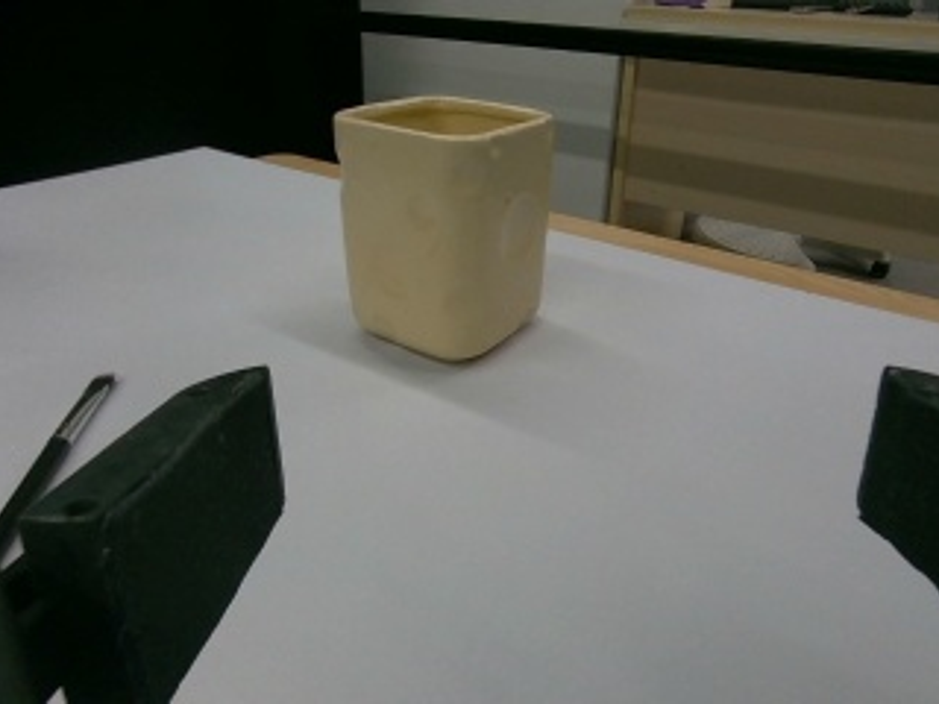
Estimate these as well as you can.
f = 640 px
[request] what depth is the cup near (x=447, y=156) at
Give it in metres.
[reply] The cup near (x=447, y=156) sits about 0.254 m away.
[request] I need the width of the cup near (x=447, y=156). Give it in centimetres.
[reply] I'd say 9.5 cm.
